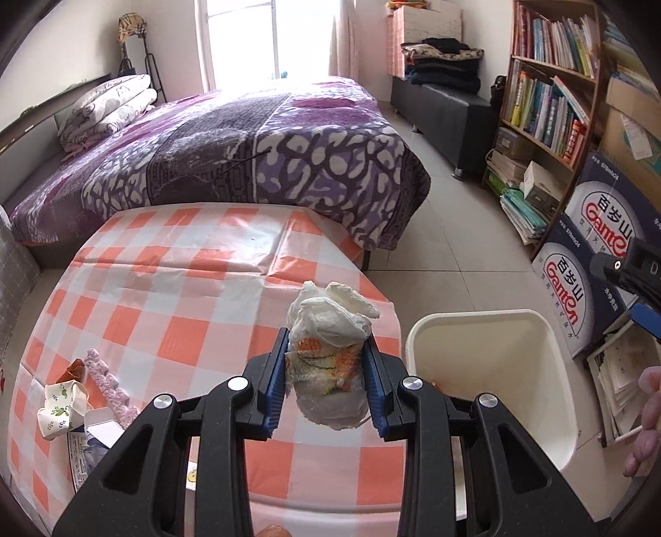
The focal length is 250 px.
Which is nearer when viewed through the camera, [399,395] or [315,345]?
[399,395]

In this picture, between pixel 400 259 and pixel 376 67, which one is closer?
pixel 400 259

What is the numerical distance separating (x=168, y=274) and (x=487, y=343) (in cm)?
44.2

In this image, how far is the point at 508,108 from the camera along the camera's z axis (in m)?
0.662

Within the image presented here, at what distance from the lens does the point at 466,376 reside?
1.184ft

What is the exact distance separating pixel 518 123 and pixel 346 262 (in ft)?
3.193

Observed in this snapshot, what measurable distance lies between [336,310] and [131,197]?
0.606m

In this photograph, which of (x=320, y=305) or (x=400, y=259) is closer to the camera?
(x=320, y=305)

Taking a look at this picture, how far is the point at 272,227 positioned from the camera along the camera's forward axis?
37.2 centimetres

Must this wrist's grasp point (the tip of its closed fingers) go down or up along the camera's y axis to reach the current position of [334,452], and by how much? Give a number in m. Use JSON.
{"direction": "down", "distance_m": 0.115}

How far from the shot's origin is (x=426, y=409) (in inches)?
2.44

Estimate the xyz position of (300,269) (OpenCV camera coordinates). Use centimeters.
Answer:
(-3.1, -0.5, 31.6)

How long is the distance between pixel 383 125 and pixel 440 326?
16.63 inches

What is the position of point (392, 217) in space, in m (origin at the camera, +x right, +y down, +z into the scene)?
(0.128, -0.108, 0.471)

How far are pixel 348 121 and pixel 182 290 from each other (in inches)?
17.47

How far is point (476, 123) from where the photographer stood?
0.780 metres

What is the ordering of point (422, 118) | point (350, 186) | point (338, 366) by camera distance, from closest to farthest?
1. point (338, 366)
2. point (350, 186)
3. point (422, 118)

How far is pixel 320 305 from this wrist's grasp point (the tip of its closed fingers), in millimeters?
38

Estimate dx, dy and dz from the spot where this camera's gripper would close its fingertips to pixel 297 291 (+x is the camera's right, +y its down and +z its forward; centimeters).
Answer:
(-3.1, -1.5, 15.3)

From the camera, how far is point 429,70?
43.54 inches

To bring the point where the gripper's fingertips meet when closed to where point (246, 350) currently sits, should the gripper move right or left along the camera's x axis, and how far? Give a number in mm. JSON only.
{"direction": "left", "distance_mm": 79}

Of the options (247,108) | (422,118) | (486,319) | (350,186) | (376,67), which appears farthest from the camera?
(376,67)

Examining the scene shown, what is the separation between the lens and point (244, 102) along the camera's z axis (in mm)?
687

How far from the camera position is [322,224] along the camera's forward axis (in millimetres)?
457

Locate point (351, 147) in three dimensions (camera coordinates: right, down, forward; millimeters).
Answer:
(46, -224, 410)

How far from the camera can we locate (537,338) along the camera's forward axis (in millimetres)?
251
